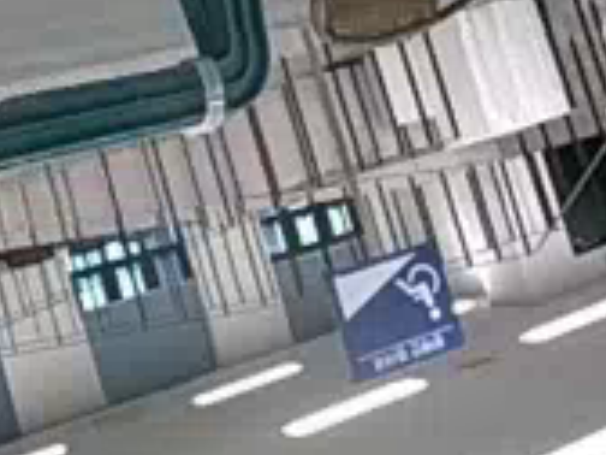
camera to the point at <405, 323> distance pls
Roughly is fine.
398 cm or so.
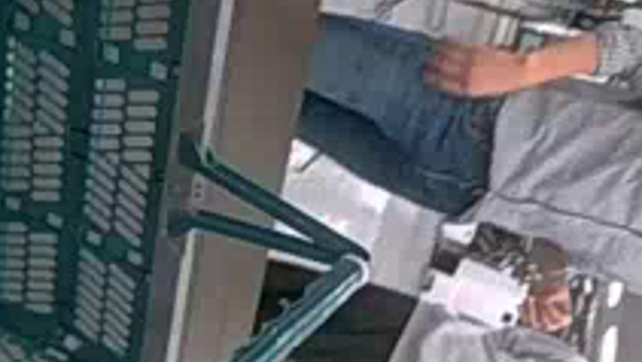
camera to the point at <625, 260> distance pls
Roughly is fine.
119 cm or so.
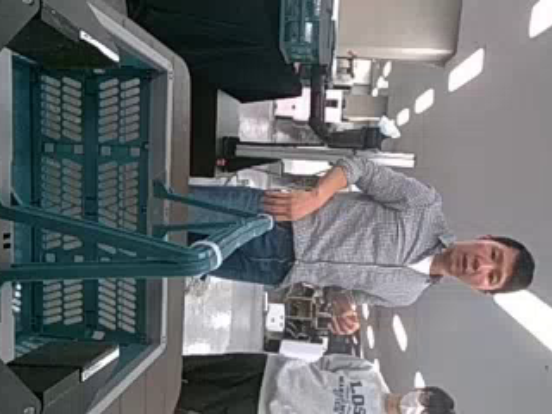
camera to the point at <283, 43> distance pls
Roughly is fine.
179 cm or so.
